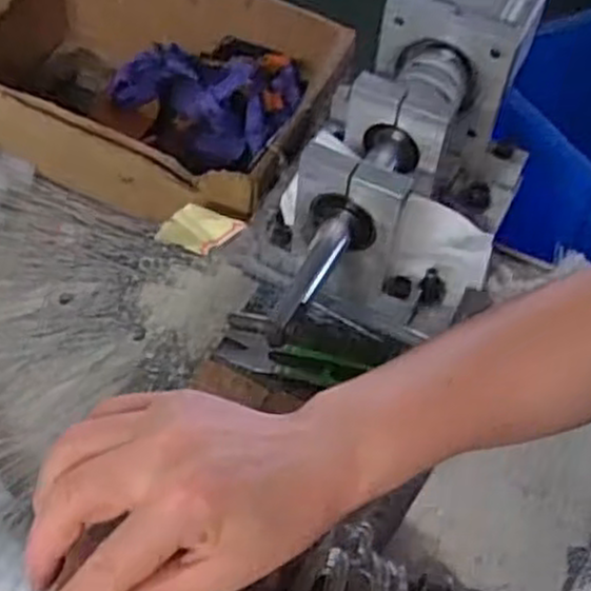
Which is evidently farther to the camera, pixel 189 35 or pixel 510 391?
pixel 189 35

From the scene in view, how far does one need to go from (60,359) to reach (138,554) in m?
0.28

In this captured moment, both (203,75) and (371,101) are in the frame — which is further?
(203,75)

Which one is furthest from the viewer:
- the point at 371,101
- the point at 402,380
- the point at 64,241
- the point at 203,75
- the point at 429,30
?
the point at 203,75

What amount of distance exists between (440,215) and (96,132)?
243 millimetres

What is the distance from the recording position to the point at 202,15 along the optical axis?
722 millimetres

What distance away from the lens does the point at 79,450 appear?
1.050ft

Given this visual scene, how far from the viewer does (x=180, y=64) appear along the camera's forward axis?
2.297ft

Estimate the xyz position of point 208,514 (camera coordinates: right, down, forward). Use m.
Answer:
(-0.032, 0.080, 0.302)

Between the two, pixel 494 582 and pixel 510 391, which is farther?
pixel 494 582

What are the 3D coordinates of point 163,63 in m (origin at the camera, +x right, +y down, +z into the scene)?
(-0.110, -0.192, 0.707)

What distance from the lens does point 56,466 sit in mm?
319

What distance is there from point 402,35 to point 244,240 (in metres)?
0.17

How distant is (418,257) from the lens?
21.20 inches

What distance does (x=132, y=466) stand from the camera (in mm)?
311

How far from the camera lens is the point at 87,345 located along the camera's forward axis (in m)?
0.57

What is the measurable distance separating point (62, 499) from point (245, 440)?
7.2 centimetres

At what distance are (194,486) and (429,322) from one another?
26.0 centimetres

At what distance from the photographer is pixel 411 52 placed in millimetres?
551

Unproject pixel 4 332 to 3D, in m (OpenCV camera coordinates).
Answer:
(-0.196, 0.025, 0.559)

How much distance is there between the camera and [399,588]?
17.72 inches

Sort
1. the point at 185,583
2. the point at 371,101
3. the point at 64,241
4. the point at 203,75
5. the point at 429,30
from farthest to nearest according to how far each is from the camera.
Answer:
the point at 203,75
the point at 64,241
the point at 429,30
the point at 371,101
the point at 185,583

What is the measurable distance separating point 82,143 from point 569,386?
0.37 meters
